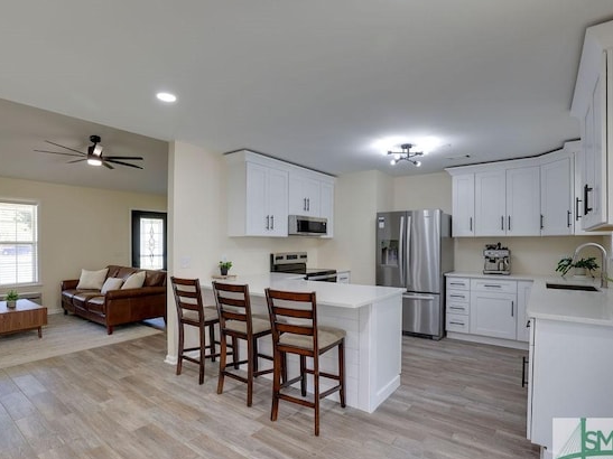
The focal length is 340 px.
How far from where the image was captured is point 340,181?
5.71 meters

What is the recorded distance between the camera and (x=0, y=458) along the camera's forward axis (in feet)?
7.13

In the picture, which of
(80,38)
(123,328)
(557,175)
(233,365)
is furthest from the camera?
(123,328)

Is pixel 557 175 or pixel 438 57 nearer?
pixel 438 57

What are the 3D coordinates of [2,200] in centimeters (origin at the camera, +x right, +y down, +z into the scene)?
(-519, -49, 598)

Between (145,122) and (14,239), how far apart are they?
15.6 feet

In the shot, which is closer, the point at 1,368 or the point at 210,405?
the point at 210,405

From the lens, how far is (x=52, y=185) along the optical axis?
6473 mm

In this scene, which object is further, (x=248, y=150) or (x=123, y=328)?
(x=123, y=328)

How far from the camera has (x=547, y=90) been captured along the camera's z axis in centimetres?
242

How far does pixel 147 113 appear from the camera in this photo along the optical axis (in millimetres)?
3044

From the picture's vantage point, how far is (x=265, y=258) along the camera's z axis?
505 centimetres

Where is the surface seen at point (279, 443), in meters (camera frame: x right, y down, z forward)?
(-0.18, 1.43, 2.27)

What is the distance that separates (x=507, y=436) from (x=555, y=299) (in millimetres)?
1030

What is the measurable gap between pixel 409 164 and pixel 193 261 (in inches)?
126

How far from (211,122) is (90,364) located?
2936mm

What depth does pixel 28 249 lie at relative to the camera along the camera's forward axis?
6308 millimetres

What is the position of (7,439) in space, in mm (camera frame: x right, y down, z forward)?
(-2033, 1430, 2376)

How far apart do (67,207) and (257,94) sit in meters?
5.86

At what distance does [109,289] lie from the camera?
18.3 ft

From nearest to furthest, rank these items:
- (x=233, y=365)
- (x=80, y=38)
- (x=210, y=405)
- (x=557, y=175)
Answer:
(x=80, y=38) → (x=210, y=405) → (x=233, y=365) → (x=557, y=175)

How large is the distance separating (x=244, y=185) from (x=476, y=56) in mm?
2875

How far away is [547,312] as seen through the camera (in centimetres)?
200
